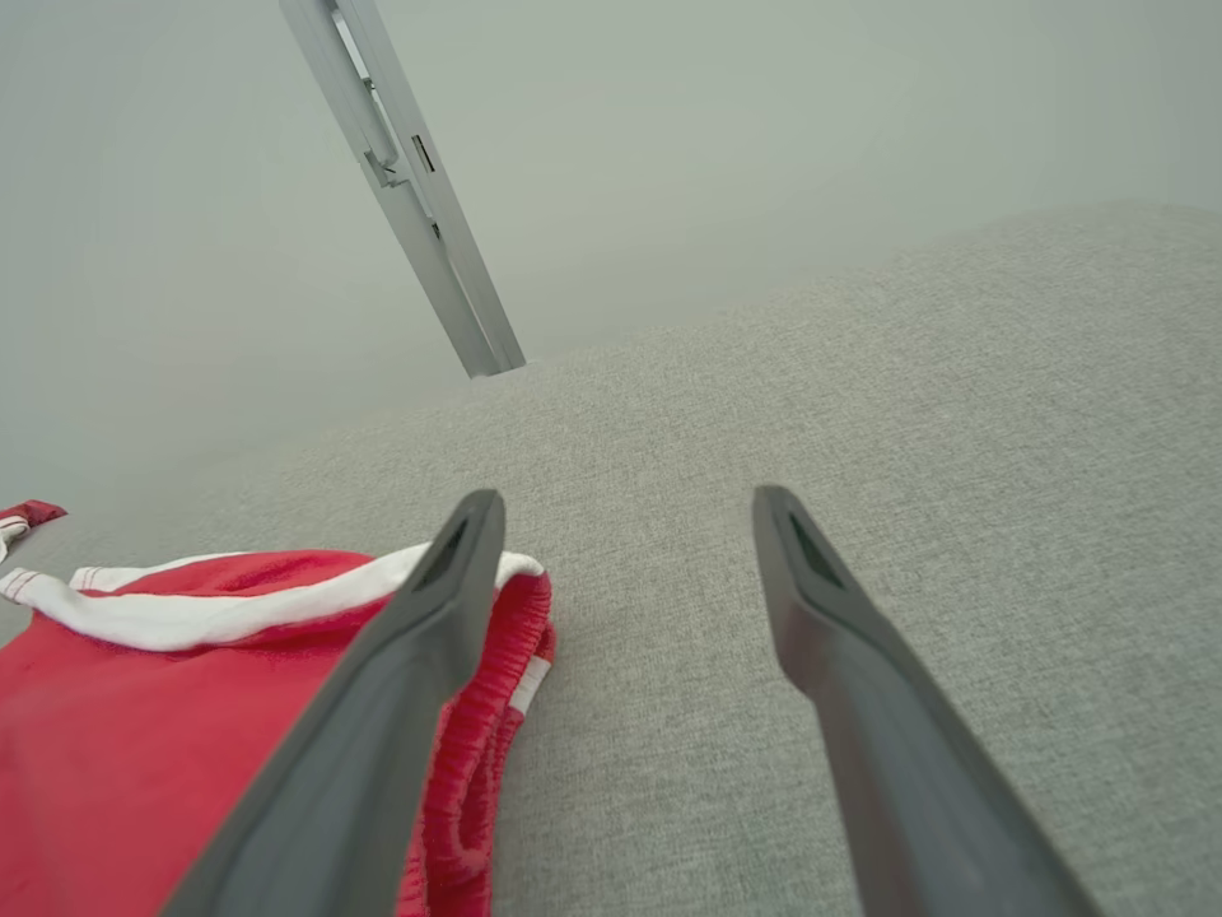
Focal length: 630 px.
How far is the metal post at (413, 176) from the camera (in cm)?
66.4
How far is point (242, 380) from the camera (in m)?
0.757
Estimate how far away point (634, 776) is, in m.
0.174
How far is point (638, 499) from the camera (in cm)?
26.3
